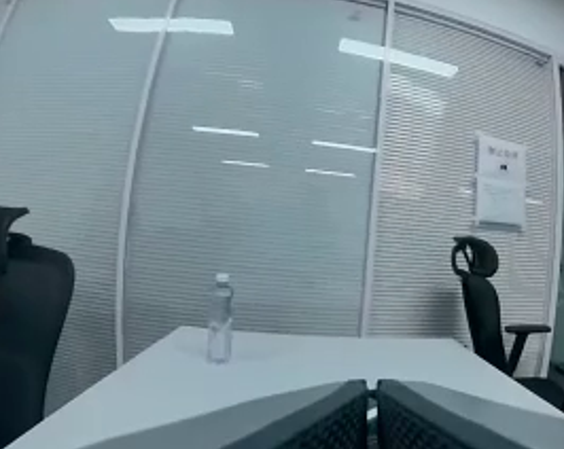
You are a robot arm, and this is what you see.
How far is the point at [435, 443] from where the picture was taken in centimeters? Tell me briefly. I'd say 7 centimetres.
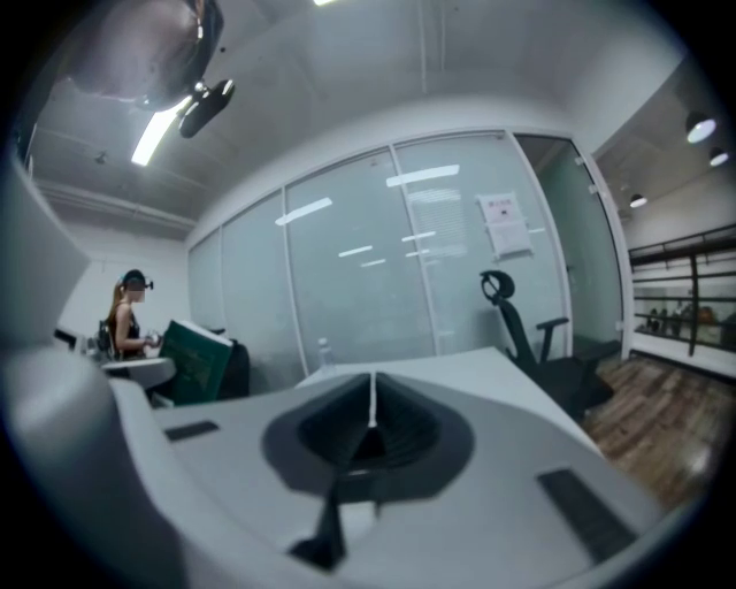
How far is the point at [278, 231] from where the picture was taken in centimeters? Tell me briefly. I'd say 148 centimetres.
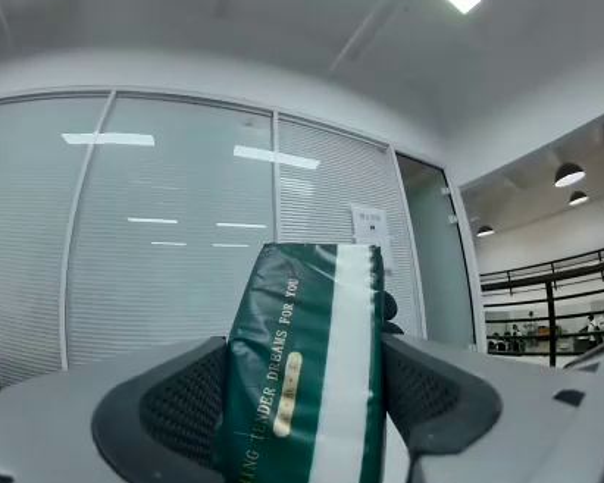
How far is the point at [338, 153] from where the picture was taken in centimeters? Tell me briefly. I'd say 158 centimetres.
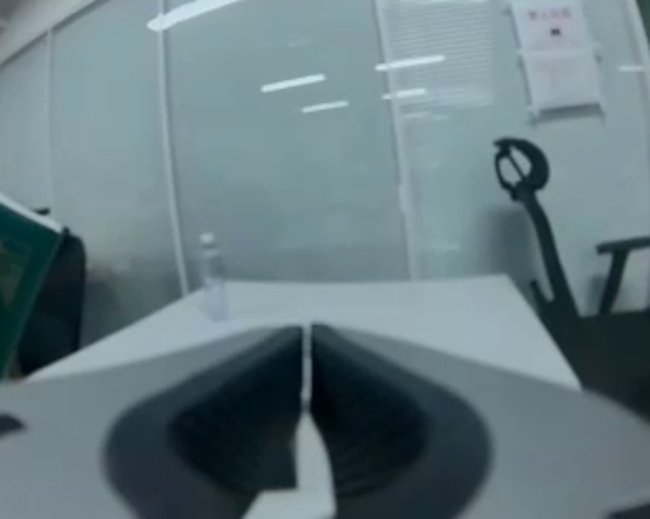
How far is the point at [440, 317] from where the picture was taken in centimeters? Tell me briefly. I'd say 74 centimetres.
